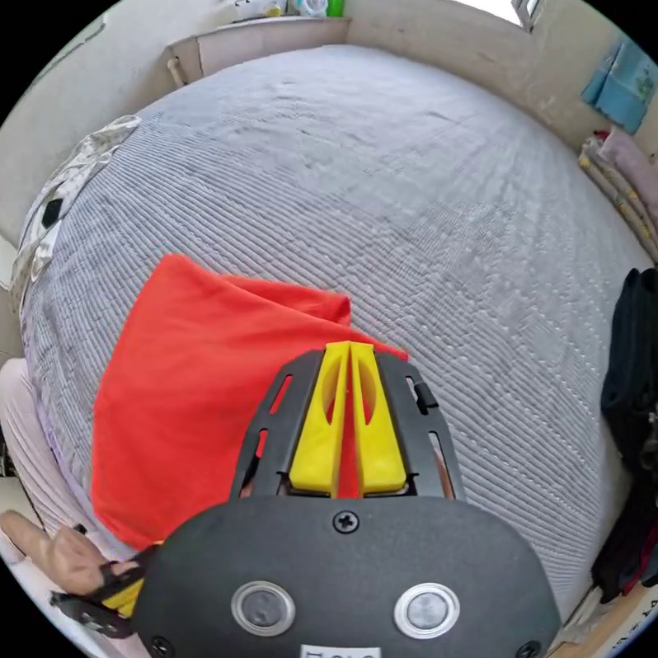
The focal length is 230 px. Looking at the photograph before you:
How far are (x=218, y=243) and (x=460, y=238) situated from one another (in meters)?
0.29

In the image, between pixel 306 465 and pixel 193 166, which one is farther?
pixel 193 166

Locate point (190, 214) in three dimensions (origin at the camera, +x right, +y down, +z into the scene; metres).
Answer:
(-0.183, -0.150, 0.255)

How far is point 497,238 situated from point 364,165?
0.731 ft

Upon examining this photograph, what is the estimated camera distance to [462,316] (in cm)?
22.2

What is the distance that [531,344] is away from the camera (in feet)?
0.70

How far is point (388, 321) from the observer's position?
214mm

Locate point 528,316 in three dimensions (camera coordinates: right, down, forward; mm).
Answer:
(252, -20, 226)

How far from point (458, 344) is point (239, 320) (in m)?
0.21

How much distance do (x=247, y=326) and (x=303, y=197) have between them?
183mm

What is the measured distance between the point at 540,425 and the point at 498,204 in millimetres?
347

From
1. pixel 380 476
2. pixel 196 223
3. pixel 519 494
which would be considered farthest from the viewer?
pixel 196 223

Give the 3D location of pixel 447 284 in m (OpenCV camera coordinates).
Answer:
(0.130, -0.050, 0.233)

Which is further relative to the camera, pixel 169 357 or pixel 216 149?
pixel 216 149

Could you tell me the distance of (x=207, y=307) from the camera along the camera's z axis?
0.20 meters

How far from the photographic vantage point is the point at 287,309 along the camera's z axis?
0.635 feet

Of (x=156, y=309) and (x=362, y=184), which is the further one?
(x=362, y=184)

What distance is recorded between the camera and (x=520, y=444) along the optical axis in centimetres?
17.4

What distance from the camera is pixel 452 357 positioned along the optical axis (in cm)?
20.6

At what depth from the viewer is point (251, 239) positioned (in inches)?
9.48

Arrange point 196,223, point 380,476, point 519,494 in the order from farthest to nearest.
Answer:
point 196,223
point 519,494
point 380,476

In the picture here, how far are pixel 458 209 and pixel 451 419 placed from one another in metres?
0.28

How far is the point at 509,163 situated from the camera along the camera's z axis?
358mm
